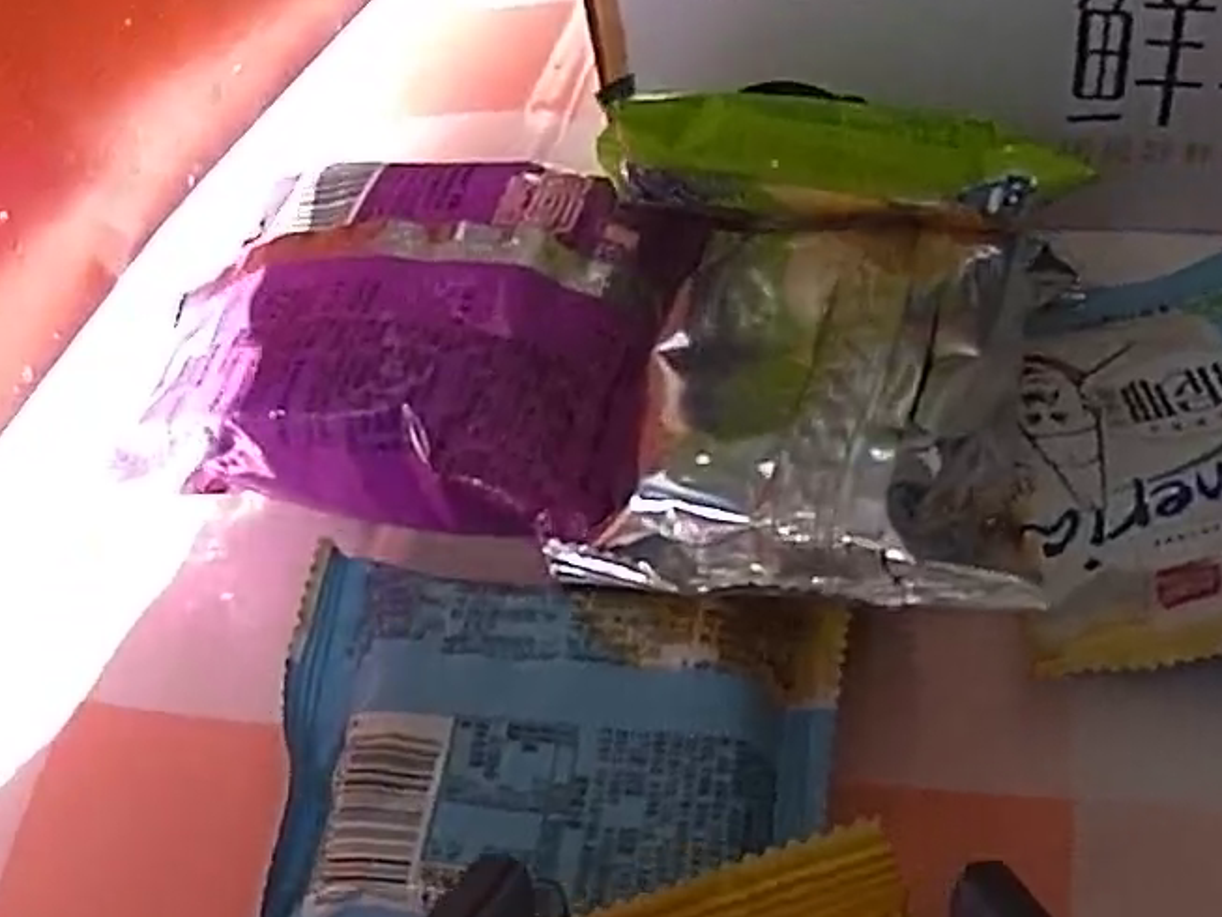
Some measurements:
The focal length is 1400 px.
Query: To drag the crumpled silver pack near (859,429) toward the centre of the photo, which way should it be pulled, left or right?
[1] left [2] right
Result: [1] left
Query: If a laser pointer's dot moved from the white-and-blue pack near (1196,485) to the green pack near (841,158) on a screen displaying this picture, would it travel right or left?
[1] left [2] right
Result: [1] left
Query: Viewed from the camera, which direction does the purple pack near (410,373) move if it trades places with the crumpled silver pack near (859,429): right or left?
[1] right [2] left
Result: [1] right
Query: If the robot must leave behind whichever item appears nearer the bottom of the photo, which of the purple pack near (410,373) or the green pack near (841,158) does it take?
[1] the purple pack [2] the green pack
Result: [2] the green pack
Query: Which way does the green pack near (841,158) travel if it's shoved outward, away from the photo's middle, left or right?
[1] right [2] left
Result: [1] right
Query: Sweeping across the picture rightward, which of the purple pack near (410,373) or the white-and-blue pack near (1196,485) gets touched last?
[1] the white-and-blue pack [2] the purple pack
Result: [1] the white-and-blue pack
